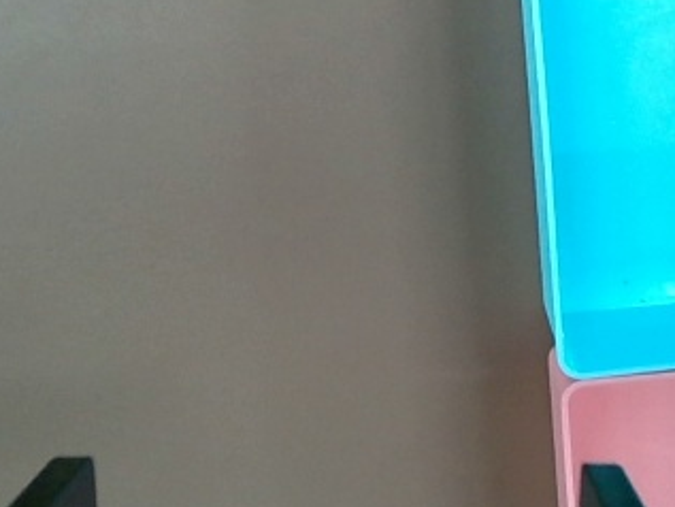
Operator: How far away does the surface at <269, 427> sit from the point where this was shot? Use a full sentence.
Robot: Along the camera's viewing axis, the surface at <269, 427> is 62.0cm out.
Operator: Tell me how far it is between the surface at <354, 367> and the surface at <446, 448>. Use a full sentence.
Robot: The actual distance between the surface at <354, 367> and the surface at <446, 448> is close to 9.1cm.
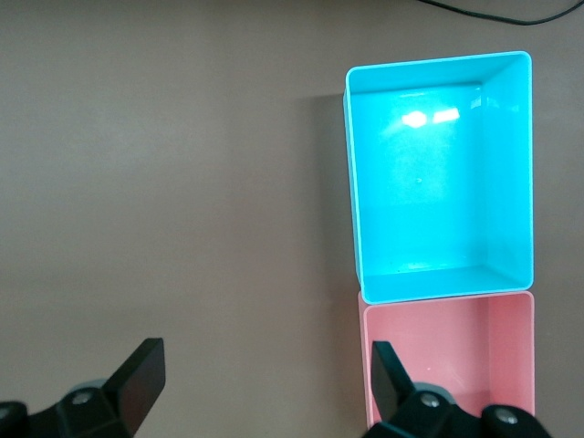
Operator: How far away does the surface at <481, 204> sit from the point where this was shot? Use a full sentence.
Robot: Along the camera's viewing axis, the surface at <481, 204> is 57.6cm out.
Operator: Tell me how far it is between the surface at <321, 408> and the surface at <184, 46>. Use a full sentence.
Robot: The actual distance between the surface at <321, 408> and the surface at <184, 46> is close to 64.4cm.
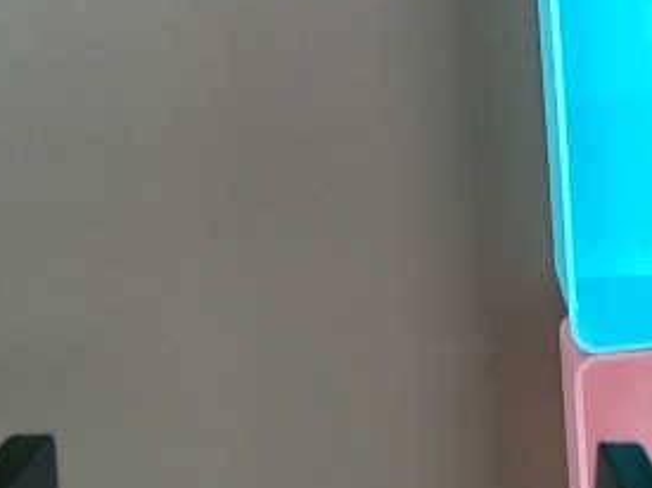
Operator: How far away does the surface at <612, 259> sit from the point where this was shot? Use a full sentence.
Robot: Along the camera's viewing axis, the surface at <612, 259> is 58.6cm out.
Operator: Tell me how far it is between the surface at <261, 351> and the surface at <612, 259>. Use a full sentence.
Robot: The actual distance between the surface at <261, 351> and the surface at <612, 259> is close to 23.5cm.
